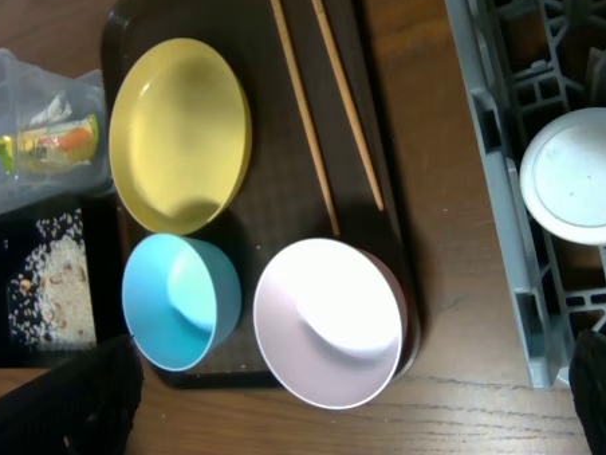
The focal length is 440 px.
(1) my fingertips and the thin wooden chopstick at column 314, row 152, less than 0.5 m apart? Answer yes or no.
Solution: yes
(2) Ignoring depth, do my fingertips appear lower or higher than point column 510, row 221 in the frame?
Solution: lower
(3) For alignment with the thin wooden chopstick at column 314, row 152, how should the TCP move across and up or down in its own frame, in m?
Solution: left 0.029 / down 0.032
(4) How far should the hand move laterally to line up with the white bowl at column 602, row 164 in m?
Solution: right 0.108
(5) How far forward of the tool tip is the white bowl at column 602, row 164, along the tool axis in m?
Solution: 0.105
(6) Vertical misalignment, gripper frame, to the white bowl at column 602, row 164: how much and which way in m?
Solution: up 0.013
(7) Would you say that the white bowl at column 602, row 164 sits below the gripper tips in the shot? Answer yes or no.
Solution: no
